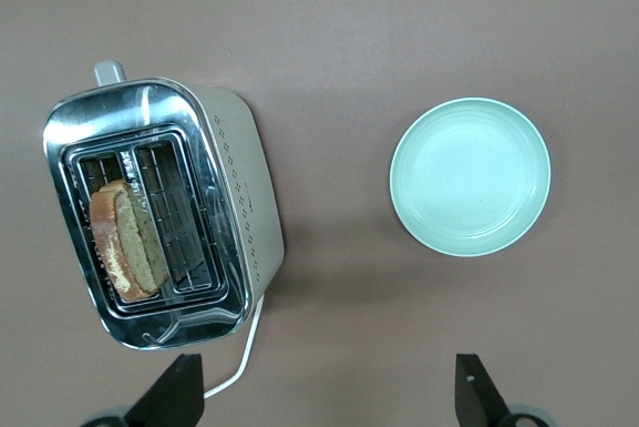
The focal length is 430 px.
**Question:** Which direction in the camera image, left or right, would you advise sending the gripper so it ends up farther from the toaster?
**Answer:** right

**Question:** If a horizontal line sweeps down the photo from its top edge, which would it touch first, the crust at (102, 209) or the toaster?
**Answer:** the toaster

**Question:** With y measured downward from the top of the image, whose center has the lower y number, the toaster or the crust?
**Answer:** the toaster

